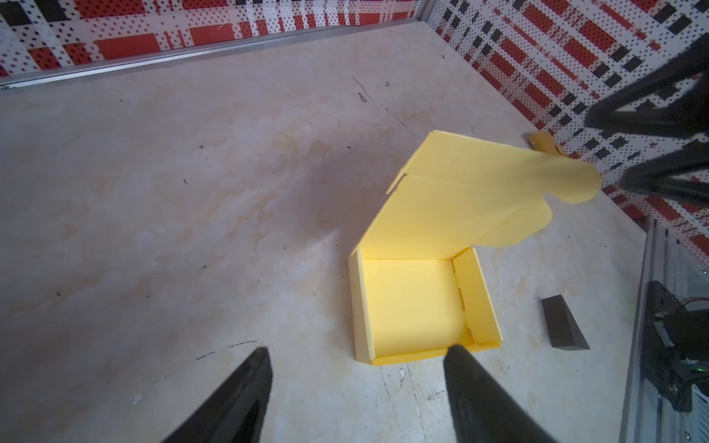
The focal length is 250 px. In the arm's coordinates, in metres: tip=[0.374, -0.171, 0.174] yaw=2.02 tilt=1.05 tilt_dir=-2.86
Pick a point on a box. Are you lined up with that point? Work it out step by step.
Box: pixel (466, 191)
Going straight down, the gripper lands at: (307, 376)
Gap right in the picture ≈ 0.099 m
Gap up in the picture ≈ 0.115 m
Picture right, in the arm's axes = (cos(yaw), sin(yaw)) = (cos(2.02), sin(2.02)) = (-0.434, 0.901)
Picture up, in the arm's axes = (-sin(yaw), cos(yaw)) = (-0.901, -0.434)
Move = gap right × picture right + gap up × picture up = 0.099 × (-0.434, 0.901) + 0.115 × (-0.901, -0.434) = (-0.147, 0.039) m
New position = tip + move = (0.374, -0.171) + (-0.147, 0.039) = (0.227, -0.132) m
Length of the move = √((-0.147)² + 0.039²) = 0.152 m
Lined up (within 0.02 m)? 0.152 ≥ 0.02, so no
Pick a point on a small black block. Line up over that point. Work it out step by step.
Small black block: pixel (567, 339)
Going straight down, the gripper lands at: (307, 376)
Gap right in the picture ≈ 0.321 m
Gap up in the picture ≈ 0.036 m
Picture right, in the arm's axes = (cos(yaw), sin(yaw)) = (cos(2.02), sin(2.02)) = (-0.434, 0.901)
Picture up, in the arm's axes = (-sin(yaw), cos(yaw)) = (-0.901, -0.434)
Move = gap right × picture right + gap up × picture up = 0.321 × (-0.434, 0.901) + 0.036 × (-0.901, -0.434) = (-0.172, 0.274) m
New position = tip + move = (0.374, -0.171) + (-0.172, 0.274) = (0.202, 0.103) m
Length of the move = √((-0.172)² + 0.274²) = 0.324 m
Already lined up (within 0.02 m)? 0.324 ≥ 0.02, so no
